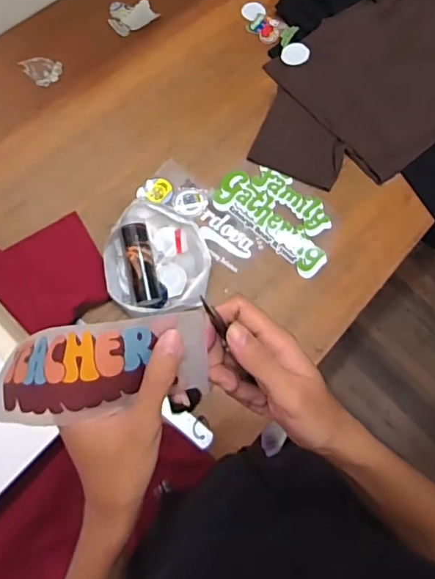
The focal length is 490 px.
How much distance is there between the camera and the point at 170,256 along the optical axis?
866 millimetres

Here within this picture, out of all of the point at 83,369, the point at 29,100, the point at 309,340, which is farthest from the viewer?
the point at 29,100

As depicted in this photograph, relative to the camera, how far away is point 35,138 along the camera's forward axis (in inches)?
36.71

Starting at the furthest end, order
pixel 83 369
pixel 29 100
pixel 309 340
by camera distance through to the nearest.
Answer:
pixel 29 100
pixel 309 340
pixel 83 369

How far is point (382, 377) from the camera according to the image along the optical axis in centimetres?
165.1

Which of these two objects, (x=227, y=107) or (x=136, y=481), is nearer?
(x=136, y=481)

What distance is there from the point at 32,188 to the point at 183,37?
0.459 metres

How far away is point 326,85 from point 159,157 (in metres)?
0.380

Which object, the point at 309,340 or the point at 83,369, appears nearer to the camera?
the point at 83,369

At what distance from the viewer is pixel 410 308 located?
5.631 feet

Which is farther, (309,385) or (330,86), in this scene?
(330,86)

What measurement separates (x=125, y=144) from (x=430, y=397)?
1286 millimetres

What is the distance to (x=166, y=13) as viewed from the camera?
1.008m

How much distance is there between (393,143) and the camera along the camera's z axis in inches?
36.62

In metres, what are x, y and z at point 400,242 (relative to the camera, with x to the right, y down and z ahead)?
(0.348, -0.094, 0.922)

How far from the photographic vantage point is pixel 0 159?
0.925 meters

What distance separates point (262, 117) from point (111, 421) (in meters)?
0.761

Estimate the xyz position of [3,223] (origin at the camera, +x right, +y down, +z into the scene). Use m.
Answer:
(-0.380, -0.124, 0.888)

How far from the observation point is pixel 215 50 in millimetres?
998

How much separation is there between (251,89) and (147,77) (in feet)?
0.722

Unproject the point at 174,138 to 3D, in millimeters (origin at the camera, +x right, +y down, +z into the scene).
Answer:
(-84, -298, 928)

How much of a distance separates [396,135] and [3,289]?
76.1 centimetres

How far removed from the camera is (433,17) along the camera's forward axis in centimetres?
96.4
